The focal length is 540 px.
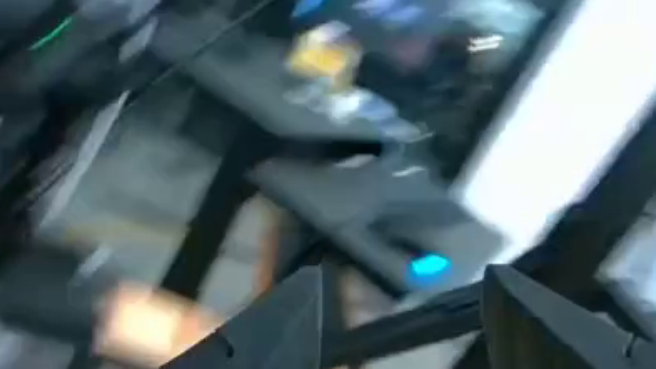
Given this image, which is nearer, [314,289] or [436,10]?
[314,289]

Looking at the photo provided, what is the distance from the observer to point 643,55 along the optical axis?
9.015ft

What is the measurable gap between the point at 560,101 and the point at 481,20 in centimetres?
64.8

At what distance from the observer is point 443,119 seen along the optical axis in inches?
128.62

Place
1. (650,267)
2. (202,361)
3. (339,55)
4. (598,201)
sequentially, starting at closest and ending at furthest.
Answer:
(202,361), (598,201), (339,55), (650,267)

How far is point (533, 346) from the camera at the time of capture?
0.244ft

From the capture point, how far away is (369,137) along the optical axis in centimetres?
103.5

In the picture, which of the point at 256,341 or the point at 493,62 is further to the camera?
the point at 493,62

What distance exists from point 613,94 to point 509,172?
2.190ft

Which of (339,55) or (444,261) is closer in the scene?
(444,261)

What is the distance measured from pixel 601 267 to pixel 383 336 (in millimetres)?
147

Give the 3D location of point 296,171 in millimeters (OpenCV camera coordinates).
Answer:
(-50, -21, 865)

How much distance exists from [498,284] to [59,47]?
0.708ft

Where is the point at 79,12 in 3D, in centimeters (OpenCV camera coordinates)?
(-11.2, -7.8, 24.7)

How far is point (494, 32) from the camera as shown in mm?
3099

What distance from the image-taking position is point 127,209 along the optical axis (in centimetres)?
224.9

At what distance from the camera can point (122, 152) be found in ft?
8.814

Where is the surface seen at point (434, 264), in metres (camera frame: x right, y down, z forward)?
(0.161, 0.121, 0.808)

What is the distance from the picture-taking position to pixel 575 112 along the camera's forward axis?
289.9 centimetres

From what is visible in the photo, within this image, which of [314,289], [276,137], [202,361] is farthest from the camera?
[276,137]

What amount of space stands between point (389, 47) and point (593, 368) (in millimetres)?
1103

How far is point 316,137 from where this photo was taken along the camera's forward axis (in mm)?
880

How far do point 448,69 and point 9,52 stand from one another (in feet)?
10.496
